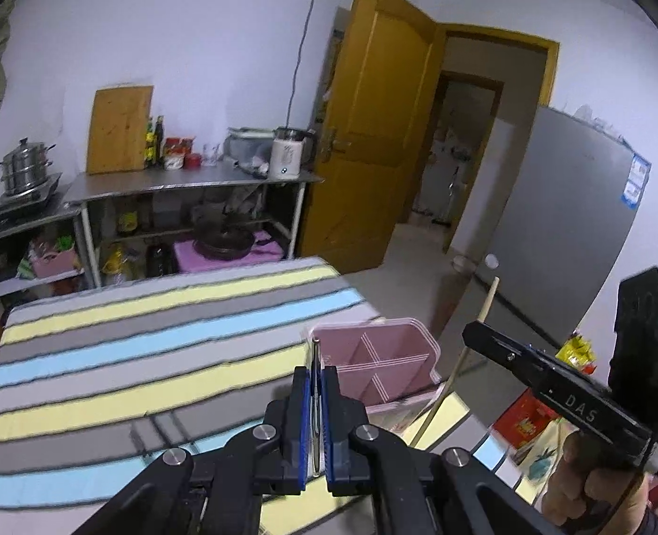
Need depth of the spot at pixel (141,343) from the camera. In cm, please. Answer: 37.8 centimeters.
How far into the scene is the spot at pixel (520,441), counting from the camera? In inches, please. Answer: 40.4 inches.
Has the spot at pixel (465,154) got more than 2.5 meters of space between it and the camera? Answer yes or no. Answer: Yes.
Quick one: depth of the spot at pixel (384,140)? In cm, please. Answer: 165.4 centimeters.
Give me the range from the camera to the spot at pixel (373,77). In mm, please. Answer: 1344 millimeters.
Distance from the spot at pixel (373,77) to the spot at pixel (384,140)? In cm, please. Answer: 42.1 centimeters.
